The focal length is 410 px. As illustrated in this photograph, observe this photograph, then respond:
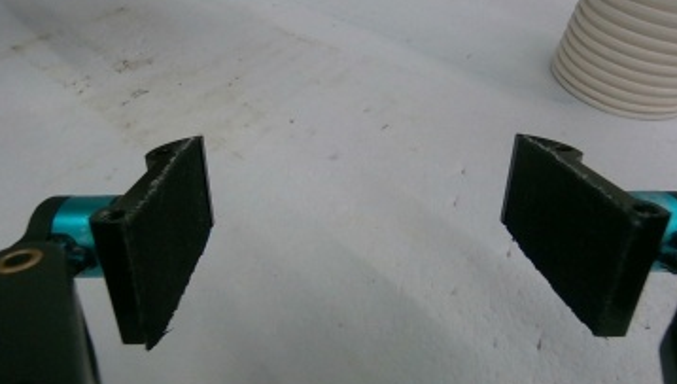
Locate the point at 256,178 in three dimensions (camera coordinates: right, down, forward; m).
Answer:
(-0.034, -0.006, 0.169)

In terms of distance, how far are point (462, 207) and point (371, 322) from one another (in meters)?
0.062

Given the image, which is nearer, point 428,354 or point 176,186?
point 176,186

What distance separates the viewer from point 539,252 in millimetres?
98

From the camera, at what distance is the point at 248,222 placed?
0.507ft

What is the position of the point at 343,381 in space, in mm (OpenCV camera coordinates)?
(1, 54, 118)

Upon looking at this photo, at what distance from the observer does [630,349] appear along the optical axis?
0.129m

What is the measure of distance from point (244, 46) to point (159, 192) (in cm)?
18.6

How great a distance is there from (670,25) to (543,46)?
8.2 cm

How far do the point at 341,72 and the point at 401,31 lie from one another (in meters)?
0.064

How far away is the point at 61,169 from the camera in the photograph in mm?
169

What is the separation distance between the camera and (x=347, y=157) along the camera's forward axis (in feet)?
0.593

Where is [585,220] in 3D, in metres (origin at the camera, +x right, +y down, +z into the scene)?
(0.049, 0.006, 0.083)

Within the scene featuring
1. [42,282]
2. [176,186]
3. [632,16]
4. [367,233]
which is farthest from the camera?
[632,16]

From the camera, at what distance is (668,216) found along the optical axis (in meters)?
0.072

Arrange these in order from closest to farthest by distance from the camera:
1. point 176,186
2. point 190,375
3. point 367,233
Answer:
point 176,186, point 190,375, point 367,233

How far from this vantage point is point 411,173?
0.176m

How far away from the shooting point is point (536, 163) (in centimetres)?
9.8

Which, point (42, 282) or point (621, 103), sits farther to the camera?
point (621, 103)

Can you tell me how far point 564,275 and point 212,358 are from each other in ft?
0.314

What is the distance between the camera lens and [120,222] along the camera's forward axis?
66 mm

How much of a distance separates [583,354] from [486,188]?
0.069 meters

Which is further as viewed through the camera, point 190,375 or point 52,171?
point 52,171
